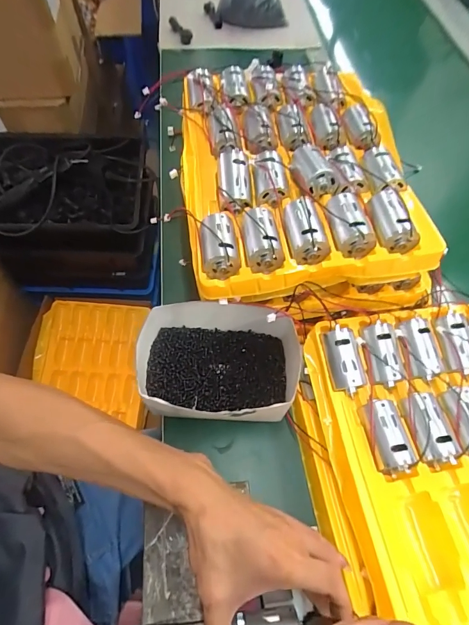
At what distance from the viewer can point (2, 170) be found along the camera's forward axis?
2.663 feet

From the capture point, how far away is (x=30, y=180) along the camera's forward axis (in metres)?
0.774

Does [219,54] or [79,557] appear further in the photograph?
[219,54]

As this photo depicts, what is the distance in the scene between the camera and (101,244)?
78.2 cm

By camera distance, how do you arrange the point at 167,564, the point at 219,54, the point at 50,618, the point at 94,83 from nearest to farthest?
1. the point at 167,564
2. the point at 50,618
3. the point at 219,54
4. the point at 94,83

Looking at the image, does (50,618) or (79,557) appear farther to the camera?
(79,557)

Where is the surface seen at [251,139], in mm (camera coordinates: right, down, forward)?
(20, -203, 419)

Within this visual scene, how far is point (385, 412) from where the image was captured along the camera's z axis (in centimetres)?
32.8

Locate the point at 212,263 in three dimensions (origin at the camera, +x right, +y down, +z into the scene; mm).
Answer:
(-21, -46, 334)

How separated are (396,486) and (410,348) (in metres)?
0.129

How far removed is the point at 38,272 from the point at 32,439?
2.095 ft

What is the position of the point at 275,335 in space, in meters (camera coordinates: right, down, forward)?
(0.047, 0.026, 0.410)

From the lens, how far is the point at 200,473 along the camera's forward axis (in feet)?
0.959

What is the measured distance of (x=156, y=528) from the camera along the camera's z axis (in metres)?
0.324

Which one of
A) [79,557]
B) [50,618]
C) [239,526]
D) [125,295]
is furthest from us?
[125,295]

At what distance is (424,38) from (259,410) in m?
1.411

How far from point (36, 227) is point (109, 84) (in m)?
0.619

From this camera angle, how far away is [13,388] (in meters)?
0.314

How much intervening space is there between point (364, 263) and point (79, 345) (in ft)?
2.501

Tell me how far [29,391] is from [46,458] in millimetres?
60

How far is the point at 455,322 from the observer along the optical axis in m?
0.373

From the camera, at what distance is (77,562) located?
16.54 inches

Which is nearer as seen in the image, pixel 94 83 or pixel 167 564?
pixel 167 564
